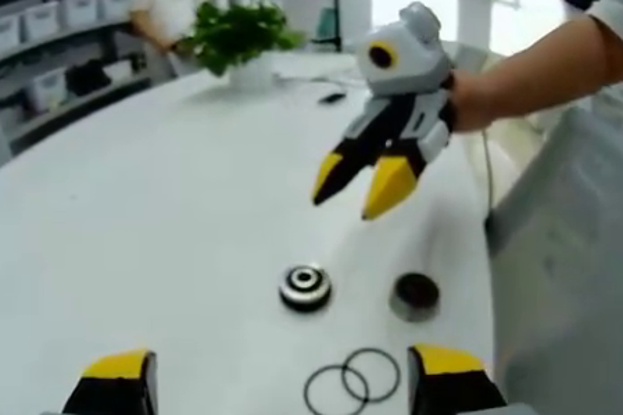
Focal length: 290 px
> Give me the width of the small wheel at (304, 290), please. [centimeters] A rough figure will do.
Something like 4 centimetres.
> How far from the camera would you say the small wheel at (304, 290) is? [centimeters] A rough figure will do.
It's about 23 centimetres away.
